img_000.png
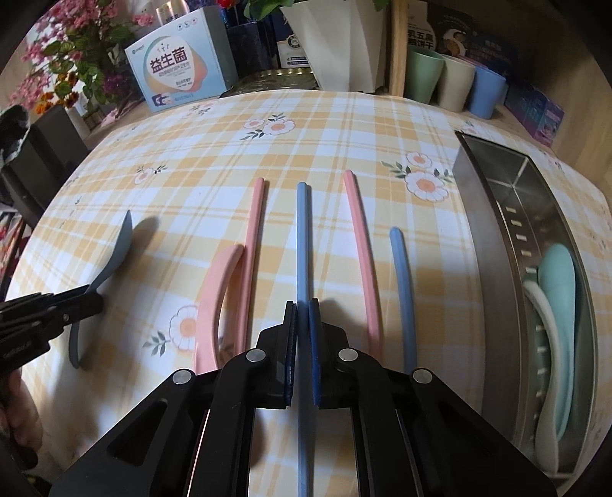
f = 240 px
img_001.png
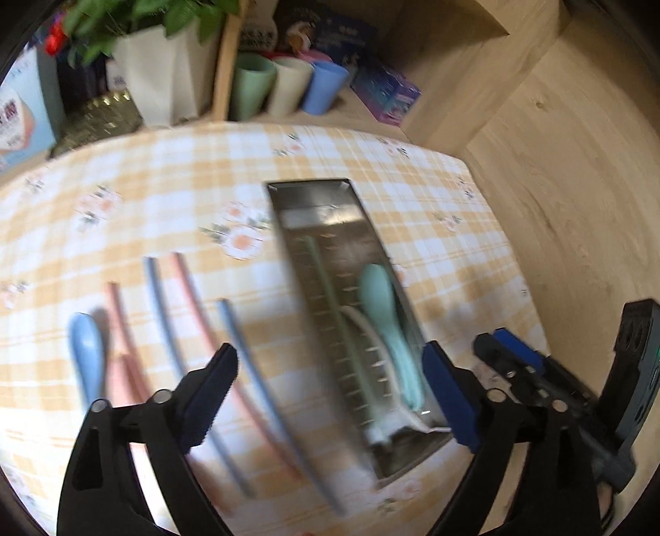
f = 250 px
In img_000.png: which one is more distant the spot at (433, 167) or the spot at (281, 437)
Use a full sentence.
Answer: Checking the spot at (433, 167) against the spot at (281, 437), the farther from the camera turns out to be the spot at (433, 167).
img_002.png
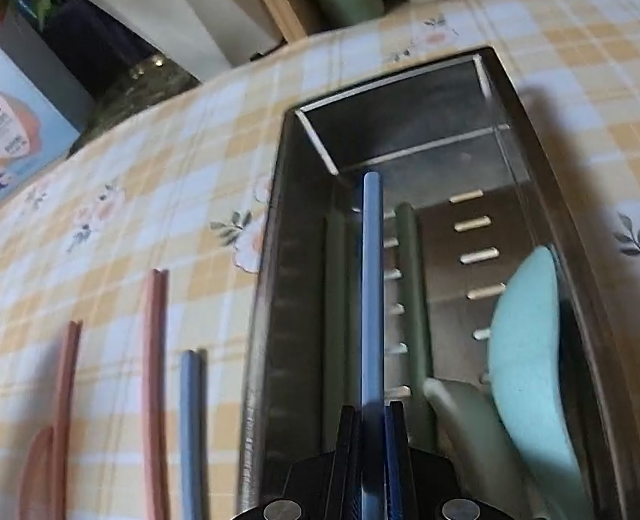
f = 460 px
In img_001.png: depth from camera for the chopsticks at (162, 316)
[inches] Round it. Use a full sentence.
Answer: From the look of it, the chopsticks at (162, 316) are 7 inches from the camera.
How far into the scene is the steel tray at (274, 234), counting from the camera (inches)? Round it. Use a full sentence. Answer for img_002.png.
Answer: Relative to the camera, the steel tray at (274, 234) sits at a depth of 6 inches.
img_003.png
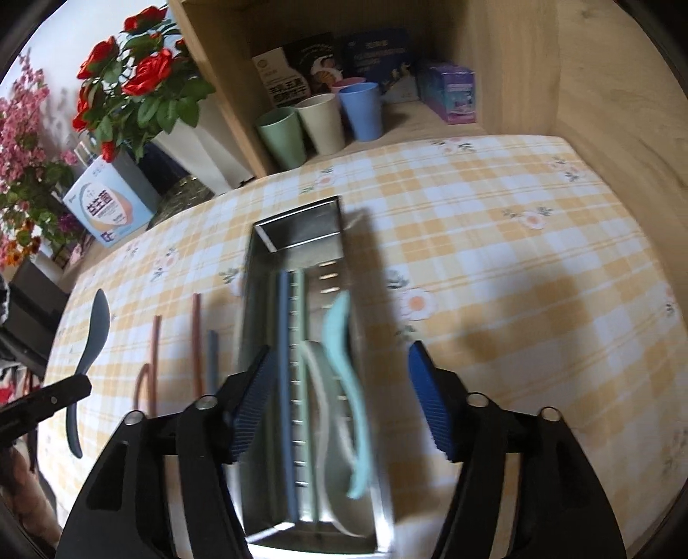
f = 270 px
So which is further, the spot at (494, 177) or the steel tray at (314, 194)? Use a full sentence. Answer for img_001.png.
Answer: Between the spot at (494, 177) and the steel tray at (314, 194), the greater distance from the camera belongs to the spot at (494, 177).
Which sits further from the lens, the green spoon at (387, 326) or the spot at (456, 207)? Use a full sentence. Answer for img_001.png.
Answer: Of the spot at (456, 207) and the green spoon at (387, 326), the one farther from the camera is the spot at (456, 207).
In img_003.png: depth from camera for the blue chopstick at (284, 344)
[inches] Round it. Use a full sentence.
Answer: The picture puts the blue chopstick at (284, 344) at a depth of 8 inches.
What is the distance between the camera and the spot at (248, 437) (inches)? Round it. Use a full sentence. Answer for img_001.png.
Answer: The range from the camera to the spot at (248, 437) is 6 inches.
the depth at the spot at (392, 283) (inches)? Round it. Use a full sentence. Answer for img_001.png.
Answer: The camera's distance to the spot at (392, 283) comes out to 9 inches.
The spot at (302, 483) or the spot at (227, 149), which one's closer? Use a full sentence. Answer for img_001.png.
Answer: Between the spot at (227, 149) and the spot at (302, 483), the lens is nearest to the spot at (302, 483).
